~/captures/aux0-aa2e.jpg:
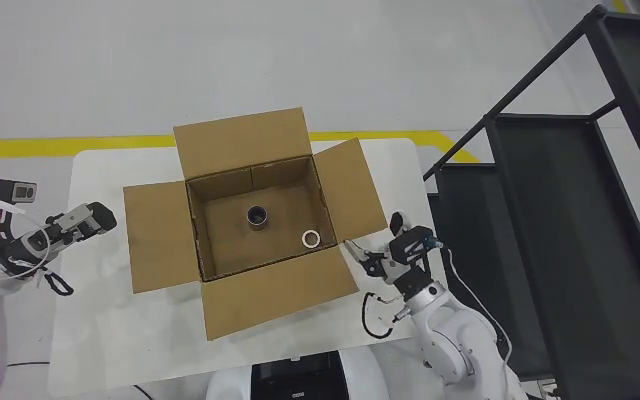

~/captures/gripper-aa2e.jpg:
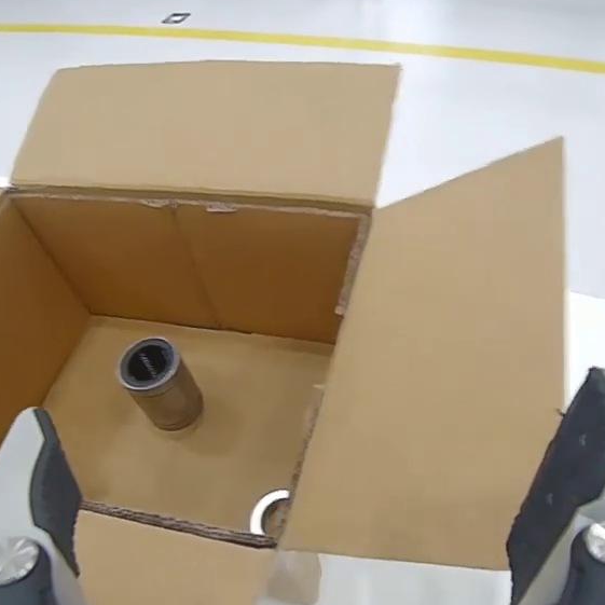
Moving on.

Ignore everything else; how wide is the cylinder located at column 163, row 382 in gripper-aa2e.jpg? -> I'd estimate 4.7 cm.
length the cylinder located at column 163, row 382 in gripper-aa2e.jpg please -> Best guess, 8.3 cm.
